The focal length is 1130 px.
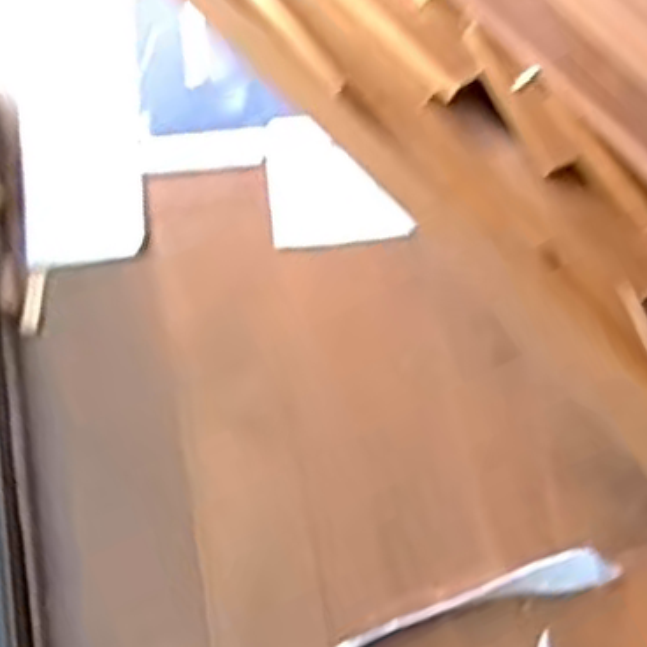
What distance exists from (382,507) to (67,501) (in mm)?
325

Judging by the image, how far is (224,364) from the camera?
119.2 cm

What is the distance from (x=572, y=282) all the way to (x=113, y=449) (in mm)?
512

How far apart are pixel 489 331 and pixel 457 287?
5.5cm

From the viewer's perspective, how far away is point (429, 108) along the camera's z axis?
117.6 cm

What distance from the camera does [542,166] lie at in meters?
1.16

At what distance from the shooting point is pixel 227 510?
1163mm

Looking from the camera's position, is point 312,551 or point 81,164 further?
point 81,164

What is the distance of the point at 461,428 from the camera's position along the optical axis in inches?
45.11

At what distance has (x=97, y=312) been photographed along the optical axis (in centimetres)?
122.2

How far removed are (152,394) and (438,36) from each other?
1.556ft

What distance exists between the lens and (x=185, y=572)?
1.15 metres

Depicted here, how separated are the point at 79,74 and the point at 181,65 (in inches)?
4.56

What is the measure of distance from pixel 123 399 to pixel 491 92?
0.50 m

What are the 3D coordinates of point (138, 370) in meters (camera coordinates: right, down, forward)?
(-0.195, 0.050, 1.209)

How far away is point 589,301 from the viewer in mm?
1170

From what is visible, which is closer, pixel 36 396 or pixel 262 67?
pixel 262 67

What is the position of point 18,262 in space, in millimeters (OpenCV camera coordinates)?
(-324, -64, 1233)

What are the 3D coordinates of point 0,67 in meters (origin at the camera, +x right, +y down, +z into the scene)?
(-0.357, -0.284, 1.295)

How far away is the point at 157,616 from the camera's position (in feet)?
3.75
